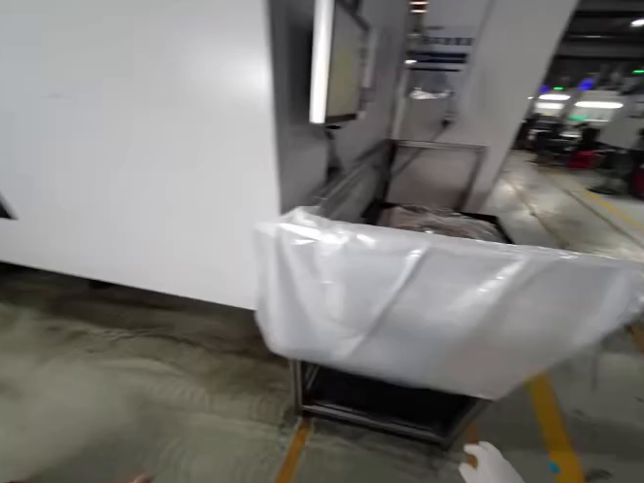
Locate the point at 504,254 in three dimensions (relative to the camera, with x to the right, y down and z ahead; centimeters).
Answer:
(34.4, 3.3, 54.0)

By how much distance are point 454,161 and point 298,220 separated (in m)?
1.646

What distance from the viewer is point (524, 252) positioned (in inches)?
21.11

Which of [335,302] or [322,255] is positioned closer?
[322,255]

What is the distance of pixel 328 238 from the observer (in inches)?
23.59

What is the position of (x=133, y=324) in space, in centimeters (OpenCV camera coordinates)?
(-109.7, 65.0, 188.7)

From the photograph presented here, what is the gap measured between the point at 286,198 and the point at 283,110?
0.240 m

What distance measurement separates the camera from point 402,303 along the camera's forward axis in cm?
64.0

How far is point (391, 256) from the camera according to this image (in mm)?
588

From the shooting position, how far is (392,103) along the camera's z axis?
1841mm

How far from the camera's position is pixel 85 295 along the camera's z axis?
205.4 cm

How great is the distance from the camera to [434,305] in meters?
0.623

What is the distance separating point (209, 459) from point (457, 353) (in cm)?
115.8

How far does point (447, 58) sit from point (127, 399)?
261.2 cm

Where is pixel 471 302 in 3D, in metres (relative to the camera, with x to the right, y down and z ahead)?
(0.308, 0.166, 0.596)

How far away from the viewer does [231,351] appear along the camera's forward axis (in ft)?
5.307

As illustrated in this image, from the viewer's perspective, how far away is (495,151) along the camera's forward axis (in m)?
1.758

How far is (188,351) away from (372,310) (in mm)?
1325

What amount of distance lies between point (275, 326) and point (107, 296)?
178.3 centimetres
